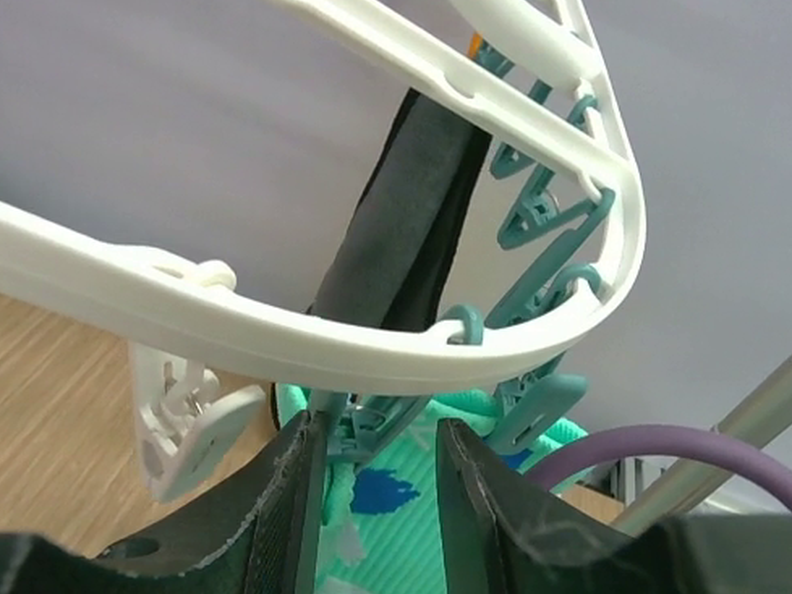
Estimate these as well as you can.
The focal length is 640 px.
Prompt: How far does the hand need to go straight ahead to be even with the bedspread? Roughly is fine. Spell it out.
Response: Bedspread not visible.

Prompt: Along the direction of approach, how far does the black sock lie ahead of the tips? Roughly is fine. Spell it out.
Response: Nine centimetres.

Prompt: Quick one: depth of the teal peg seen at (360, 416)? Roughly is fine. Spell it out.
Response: Sixteen centimetres.

